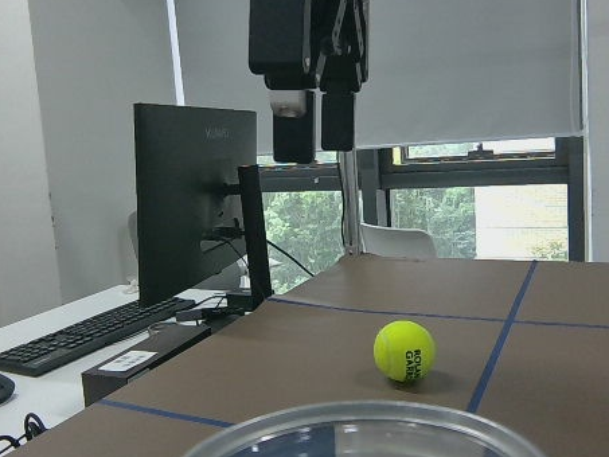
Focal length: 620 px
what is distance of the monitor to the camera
It's about 111 cm away.
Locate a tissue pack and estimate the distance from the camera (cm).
There isn't a tissue pack in this view.
